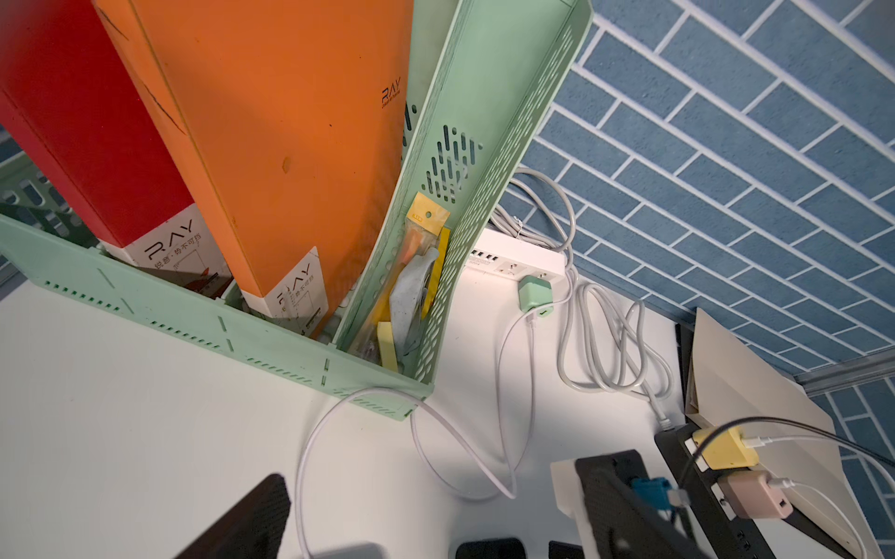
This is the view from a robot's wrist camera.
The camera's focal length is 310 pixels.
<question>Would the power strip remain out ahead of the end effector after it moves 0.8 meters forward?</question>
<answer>no</answer>
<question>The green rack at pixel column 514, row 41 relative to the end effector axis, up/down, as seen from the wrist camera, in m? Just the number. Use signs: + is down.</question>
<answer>-0.155</answer>
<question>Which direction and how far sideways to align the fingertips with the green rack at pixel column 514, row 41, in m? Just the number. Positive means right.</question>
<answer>+0.069</answer>
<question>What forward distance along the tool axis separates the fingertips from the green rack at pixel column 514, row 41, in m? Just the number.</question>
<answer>0.286</answer>
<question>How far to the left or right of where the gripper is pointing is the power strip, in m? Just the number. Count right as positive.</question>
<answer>+0.090</answer>
